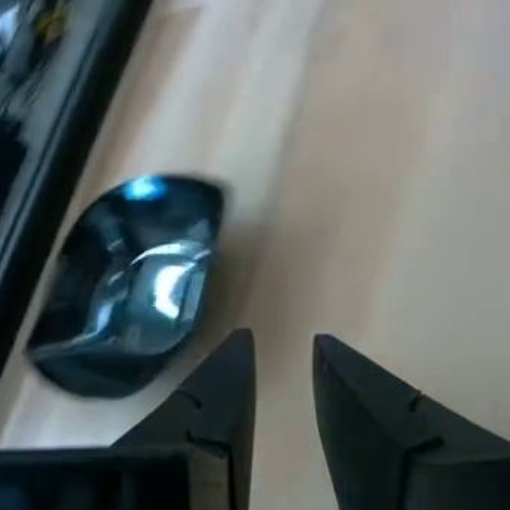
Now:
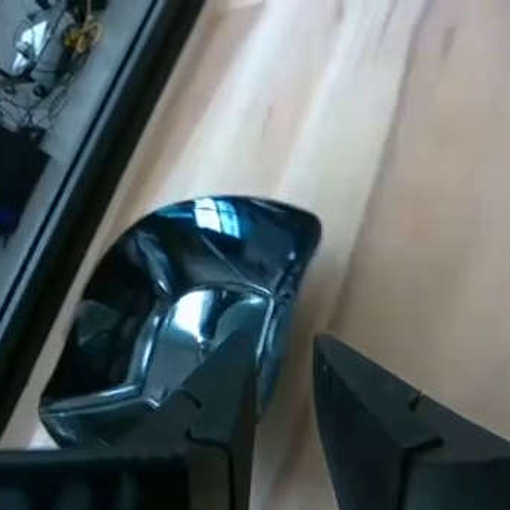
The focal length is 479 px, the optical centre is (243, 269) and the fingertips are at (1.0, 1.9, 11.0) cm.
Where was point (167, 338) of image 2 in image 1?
[122, 296]
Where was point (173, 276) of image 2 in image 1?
[125, 242]
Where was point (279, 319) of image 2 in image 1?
[204, 274]
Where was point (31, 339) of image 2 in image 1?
[8, 326]
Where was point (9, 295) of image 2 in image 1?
out of view
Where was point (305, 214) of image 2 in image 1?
[218, 186]
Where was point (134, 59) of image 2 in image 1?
[95, 52]
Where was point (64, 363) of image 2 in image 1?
[41, 324]
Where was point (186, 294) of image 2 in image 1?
[137, 257]
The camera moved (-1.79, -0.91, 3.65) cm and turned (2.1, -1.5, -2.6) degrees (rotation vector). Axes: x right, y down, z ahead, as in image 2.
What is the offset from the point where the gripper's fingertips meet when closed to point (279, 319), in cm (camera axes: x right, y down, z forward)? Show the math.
Match in image 1: (204, 274)
Lens distortion: small
Corrected for the turn = (204, 274) rotated by (-2.1, 1.5, 2.6) degrees = (216, 290)
Parallax in x = 216 − 279 = -63 px
Pixels from centre = 216 − 243 = -27 px
Depth = (focal length × move right − pixels from centre × move ahead) ÷ parallax = (479 × (-1.79) − (-27) × 3.65) ÷ (-63) = (-857.41 − (-98.55)) ÷ (-63) = -758.86 ÷ (-63) = 12.0 cm
Right of the camera = (x − centre x) × depth ÷ focal length = (279 − 243) × 12.0 ÷ 479 = 0.9 cm
Down from the camera = (y − centre y) × depth ÷ focal length = (319 − 269) × 12.0 ÷ 479 = 1.3 cm
From the fingertips = (right, down, depth) − fingertips = (0.9, 1.3, 12.0) − (1.0, 1.9, 11.0) = (-0.1, -0.6, 1.0) cm
Is that point where the fingertips would close? maybe
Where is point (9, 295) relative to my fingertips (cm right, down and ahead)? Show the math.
Match in image 1: out of view, so can't triangulate
Depth by eye ≈ 21.3 cm
Right of the camera = (x − centre x) × depth ÷ focal length = (9 − 243) × 21.3 ÷ 479 = -10.4 cm
Down from the camera = (y − centre y) × depth ÷ focal length = (295 − 269) × 21.3 ÷ 479 = 1.2 cm
From the fingertips = (right, down, depth) − fingertips = (-10.4, 1.2, 21.3) − (1.0, 1.9, 11.0) = (-11.4, -0.7, 10.3) cm
Is that point where the fingertips would close? no
